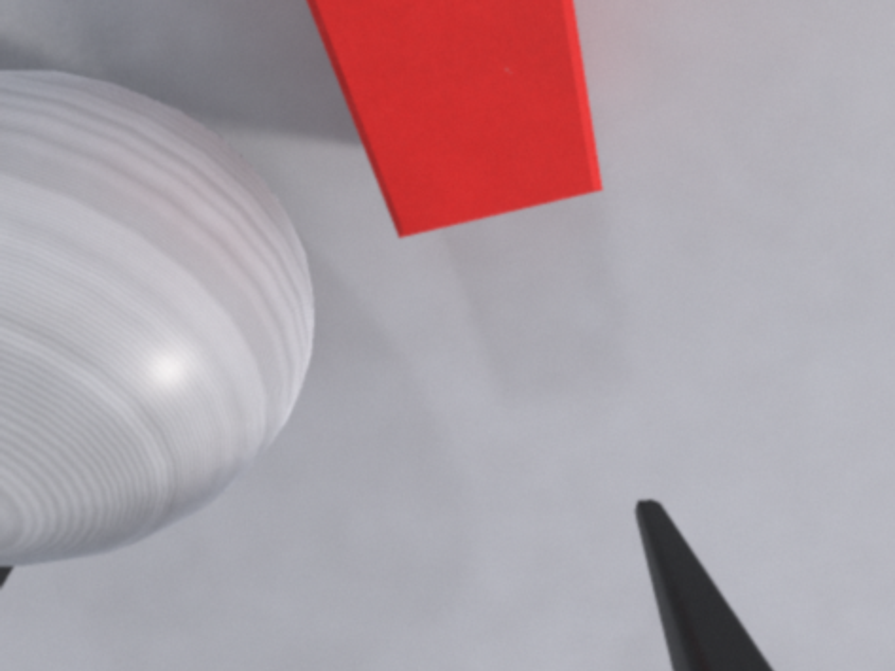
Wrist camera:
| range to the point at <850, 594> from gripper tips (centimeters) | 19.1 |
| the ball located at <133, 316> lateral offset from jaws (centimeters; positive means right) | -1.3 |
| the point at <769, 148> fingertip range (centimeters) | 10.1 |
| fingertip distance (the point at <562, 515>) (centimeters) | 9.0 |
